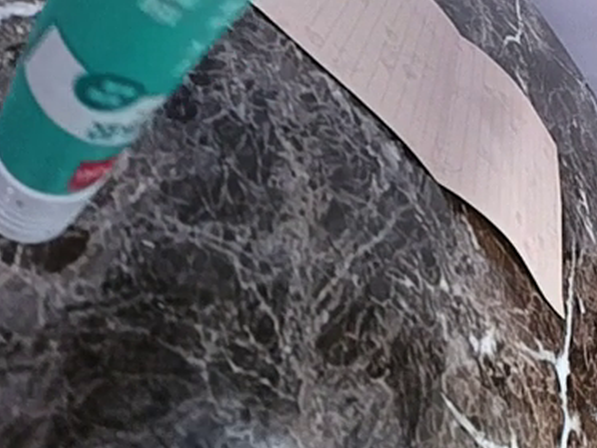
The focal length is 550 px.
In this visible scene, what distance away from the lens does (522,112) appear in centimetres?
30.0

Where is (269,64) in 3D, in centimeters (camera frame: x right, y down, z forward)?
(-0.9, -5.3, 17.7)

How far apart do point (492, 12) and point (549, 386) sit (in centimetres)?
28.5

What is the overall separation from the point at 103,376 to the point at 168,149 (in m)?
0.060

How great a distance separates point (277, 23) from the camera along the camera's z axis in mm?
189

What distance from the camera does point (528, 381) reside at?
207 mm

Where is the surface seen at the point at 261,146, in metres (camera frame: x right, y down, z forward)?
(-0.011, -0.023, 0.159)

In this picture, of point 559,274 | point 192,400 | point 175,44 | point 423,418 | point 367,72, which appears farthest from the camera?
point 559,274

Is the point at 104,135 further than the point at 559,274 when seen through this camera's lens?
No

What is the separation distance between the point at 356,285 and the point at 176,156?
64mm

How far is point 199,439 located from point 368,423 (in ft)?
0.172

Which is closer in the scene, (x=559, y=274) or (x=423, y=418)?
(x=423, y=418)

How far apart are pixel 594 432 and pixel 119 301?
238 millimetres

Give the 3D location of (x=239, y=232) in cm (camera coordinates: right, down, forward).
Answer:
(-1.5, 0.2, 14.1)

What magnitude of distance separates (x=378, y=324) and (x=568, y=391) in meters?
0.132

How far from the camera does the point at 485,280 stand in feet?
0.693

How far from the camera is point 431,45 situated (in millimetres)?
265

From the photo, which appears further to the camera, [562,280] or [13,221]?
[562,280]

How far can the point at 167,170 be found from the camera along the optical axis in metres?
0.134

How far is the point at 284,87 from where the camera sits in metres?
0.177

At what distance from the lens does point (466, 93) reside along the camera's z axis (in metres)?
0.267

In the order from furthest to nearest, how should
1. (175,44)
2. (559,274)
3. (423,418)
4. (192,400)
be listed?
(559,274)
(423,418)
(192,400)
(175,44)

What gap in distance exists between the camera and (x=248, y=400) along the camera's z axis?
12.3 centimetres
